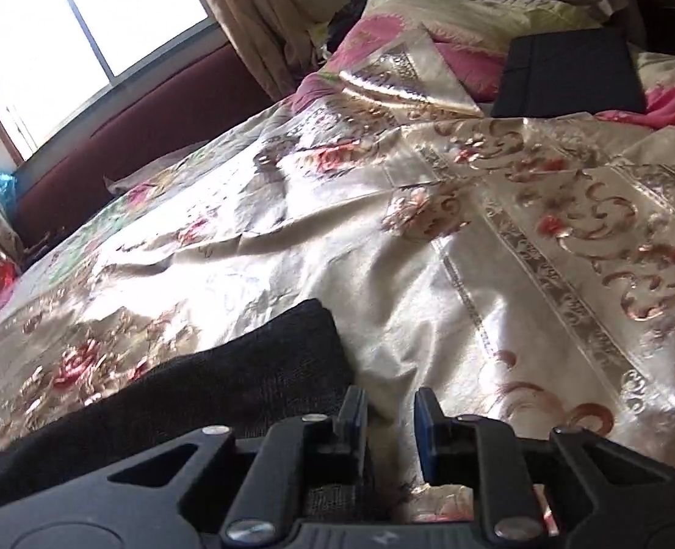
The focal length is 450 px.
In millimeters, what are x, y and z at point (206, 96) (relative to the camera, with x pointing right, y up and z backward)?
(-652, 863, -2041)

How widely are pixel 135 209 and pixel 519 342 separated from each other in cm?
103.9

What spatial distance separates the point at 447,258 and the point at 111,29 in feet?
8.365

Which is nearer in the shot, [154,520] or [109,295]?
[154,520]

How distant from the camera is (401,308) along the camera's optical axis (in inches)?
11.78

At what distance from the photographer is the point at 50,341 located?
630mm

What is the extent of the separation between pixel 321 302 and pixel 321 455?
0.258 metres

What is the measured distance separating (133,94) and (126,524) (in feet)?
8.215

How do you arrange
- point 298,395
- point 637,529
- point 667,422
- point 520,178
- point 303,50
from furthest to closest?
1. point 303,50
2. point 520,178
3. point 298,395
4. point 667,422
5. point 637,529

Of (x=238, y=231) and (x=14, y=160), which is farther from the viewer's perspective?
(x=14, y=160)

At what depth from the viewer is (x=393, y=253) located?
34.1cm

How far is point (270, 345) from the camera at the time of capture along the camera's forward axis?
1.028 feet

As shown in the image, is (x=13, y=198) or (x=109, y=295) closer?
(x=109, y=295)

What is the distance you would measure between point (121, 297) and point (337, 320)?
0.419m

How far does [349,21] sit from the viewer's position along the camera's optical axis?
141.1 cm

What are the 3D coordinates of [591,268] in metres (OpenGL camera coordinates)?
(0.146, 0.005, -0.233)

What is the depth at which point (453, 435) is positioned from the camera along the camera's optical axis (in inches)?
3.56

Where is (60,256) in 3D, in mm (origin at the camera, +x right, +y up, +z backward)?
(-828, 60, -1171)

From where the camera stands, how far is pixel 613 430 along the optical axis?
14.7 cm

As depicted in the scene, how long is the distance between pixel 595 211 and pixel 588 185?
0.032 metres

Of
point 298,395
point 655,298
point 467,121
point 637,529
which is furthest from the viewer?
point 467,121

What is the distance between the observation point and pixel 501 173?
34.5cm

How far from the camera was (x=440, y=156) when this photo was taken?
445mm
